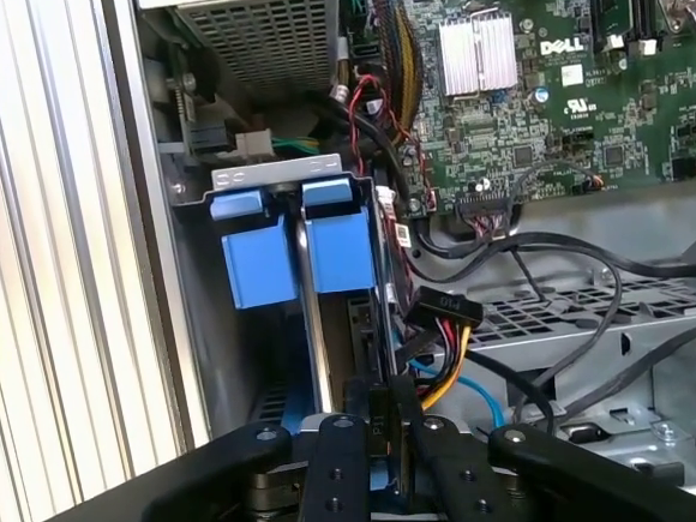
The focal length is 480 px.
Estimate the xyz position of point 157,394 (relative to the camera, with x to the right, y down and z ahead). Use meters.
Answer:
(-0.136, 0.095, 0.337)

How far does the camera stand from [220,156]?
0.189 meters

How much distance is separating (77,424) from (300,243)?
273mm

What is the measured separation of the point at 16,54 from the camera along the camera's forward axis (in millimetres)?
303

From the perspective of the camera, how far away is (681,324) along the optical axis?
0.230 m

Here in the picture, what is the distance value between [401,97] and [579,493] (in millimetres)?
192

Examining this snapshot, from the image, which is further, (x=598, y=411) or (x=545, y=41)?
(x=545, y=41)

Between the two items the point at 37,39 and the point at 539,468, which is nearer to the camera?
the point at 539,468

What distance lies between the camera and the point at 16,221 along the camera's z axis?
1.042ft

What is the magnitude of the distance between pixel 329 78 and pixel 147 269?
0.180m

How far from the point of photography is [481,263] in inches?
12.08

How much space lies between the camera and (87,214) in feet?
1.045

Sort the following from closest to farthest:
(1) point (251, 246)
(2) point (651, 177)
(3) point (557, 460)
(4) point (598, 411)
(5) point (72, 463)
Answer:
1. (3) point (557, 460)
2. (1) point (251, 246)
3. (4) point (598, 411)
4. (2) point (651, 177)
5. (5) point (72, 463)

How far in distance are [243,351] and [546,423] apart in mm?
149

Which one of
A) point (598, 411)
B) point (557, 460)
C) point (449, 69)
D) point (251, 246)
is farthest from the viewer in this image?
point (449, 69)

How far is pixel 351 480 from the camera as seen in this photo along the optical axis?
8.9 centimetres

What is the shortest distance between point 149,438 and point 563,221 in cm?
32.8

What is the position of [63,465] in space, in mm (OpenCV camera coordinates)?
(-208, 149, 341)

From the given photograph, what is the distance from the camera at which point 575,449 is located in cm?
10.1

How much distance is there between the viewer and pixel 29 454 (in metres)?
0.339

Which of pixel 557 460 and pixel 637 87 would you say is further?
pixel 637 87

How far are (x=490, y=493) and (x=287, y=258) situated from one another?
0.103 meters

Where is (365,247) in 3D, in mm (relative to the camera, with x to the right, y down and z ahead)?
(6, -5, 165)
